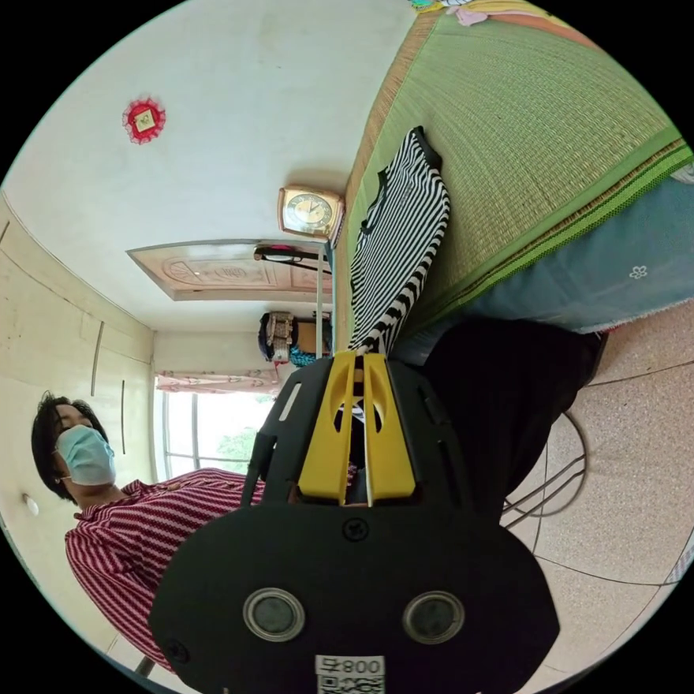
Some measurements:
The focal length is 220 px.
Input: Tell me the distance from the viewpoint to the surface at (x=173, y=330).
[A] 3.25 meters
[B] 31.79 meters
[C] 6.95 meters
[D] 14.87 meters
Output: A
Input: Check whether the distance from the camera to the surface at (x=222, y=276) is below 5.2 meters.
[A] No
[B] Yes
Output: B
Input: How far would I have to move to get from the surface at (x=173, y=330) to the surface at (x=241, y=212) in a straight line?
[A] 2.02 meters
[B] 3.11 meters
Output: B
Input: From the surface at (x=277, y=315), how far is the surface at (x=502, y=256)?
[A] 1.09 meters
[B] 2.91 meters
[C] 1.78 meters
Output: B
